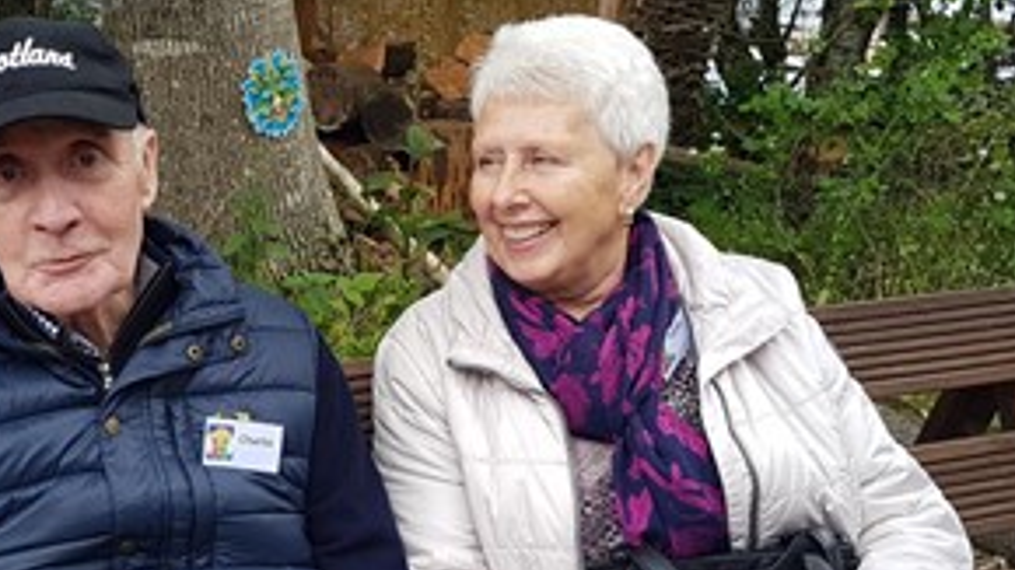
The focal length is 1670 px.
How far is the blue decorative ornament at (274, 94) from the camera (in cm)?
453.9
